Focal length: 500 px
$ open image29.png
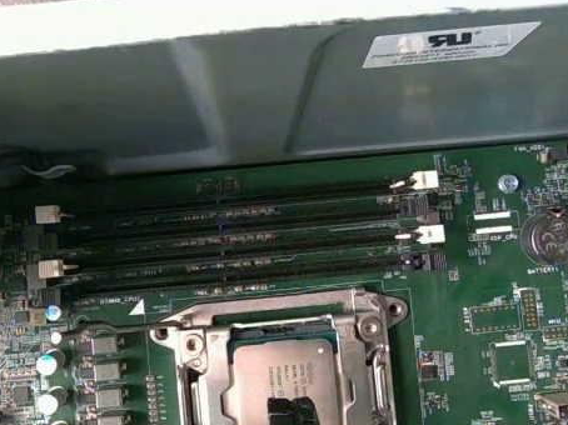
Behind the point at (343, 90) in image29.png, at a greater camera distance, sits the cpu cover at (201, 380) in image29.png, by 66 millimetres.
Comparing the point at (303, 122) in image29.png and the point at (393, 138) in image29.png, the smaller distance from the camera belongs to the point at (303, 122) in image29.png.
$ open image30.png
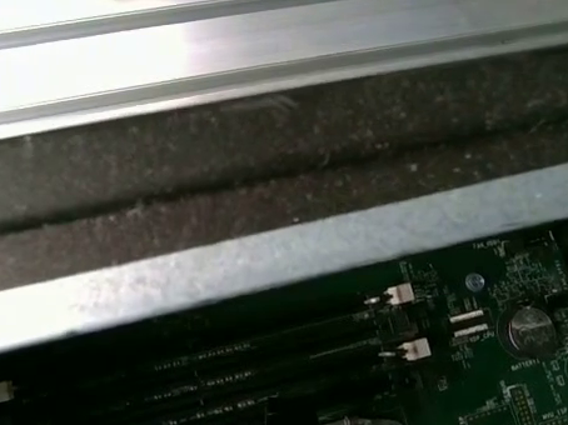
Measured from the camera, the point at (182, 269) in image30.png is 44 millimetres away.
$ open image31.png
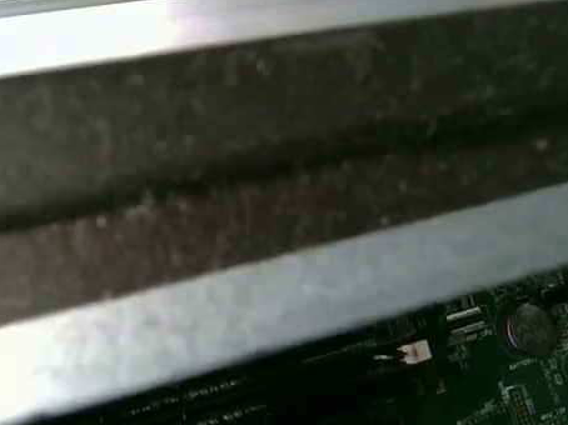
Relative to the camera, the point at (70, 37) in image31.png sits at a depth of 206 millimetres.
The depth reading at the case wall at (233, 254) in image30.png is 45 millimetres.
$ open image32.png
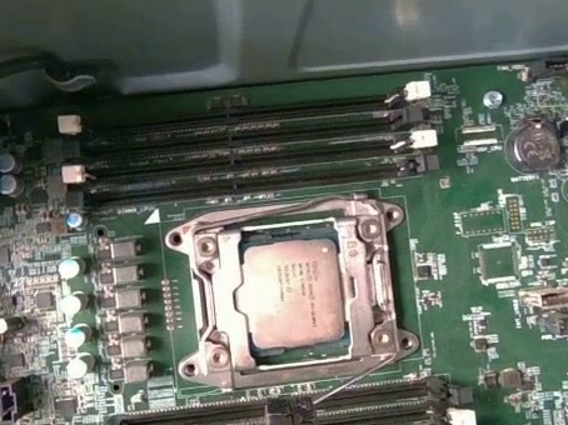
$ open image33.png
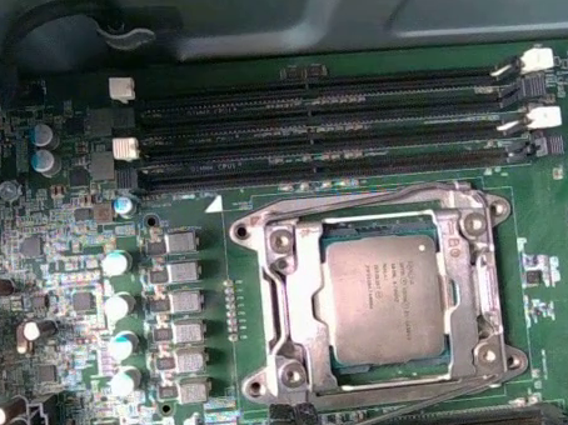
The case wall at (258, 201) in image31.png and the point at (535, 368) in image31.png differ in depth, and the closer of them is the case wall at (258, 201) in image31.png.
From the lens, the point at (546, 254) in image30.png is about 218 millimetres away.
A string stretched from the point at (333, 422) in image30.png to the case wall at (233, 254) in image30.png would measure 159 millimetres.
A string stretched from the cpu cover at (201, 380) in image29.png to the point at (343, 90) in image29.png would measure 124 millimetres.
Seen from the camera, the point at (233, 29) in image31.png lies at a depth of 224 millimetres.
